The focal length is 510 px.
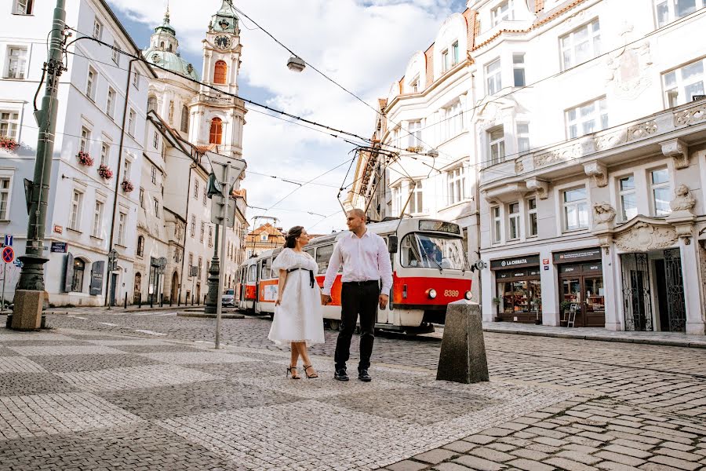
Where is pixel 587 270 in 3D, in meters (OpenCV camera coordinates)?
(9.43, 1.41, 20.62)

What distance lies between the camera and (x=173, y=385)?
15.1ft

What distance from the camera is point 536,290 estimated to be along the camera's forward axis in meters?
22.8

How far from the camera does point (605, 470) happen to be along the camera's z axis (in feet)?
8.84

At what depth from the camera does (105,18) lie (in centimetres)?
2775

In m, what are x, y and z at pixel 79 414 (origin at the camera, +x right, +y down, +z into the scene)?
(-1.82, 1.19, 3.41)

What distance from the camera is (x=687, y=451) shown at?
10.2 feet

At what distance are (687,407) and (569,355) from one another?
5121 millimetres

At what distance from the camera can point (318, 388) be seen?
480 centimetres

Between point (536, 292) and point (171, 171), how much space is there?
1385 inches

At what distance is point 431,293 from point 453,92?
18.4 m

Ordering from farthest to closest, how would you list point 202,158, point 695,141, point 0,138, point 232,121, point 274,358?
point 232,121 > point 202,158 > point 0,138 > point 695,141 > point 274,358

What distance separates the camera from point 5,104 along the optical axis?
83.8ft

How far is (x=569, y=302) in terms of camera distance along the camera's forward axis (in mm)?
21016

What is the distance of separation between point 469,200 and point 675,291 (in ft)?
34.7

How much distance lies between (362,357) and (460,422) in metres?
1.99

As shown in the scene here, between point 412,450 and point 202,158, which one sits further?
point 202,158

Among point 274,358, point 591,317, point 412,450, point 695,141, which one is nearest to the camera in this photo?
point 412,450

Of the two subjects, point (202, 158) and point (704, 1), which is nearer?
point (704, 1)

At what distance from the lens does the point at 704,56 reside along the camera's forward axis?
684 inches

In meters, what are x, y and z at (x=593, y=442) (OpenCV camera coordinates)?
(1.52, 1.30, 3.23)

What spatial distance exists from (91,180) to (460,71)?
20722mm
